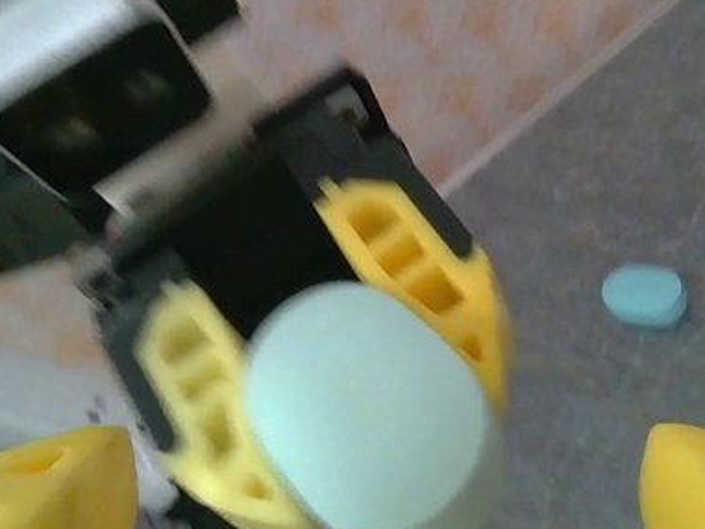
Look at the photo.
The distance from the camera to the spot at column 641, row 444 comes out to 48.5 cm.
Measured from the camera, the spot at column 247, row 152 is 19.4 cm away.
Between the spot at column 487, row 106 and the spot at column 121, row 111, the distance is 73.1 cm.
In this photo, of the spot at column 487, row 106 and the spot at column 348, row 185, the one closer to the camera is the spot at column 348, row 185.
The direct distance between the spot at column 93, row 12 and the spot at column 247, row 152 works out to 6.4 cm.
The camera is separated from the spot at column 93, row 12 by 13.6 cm.
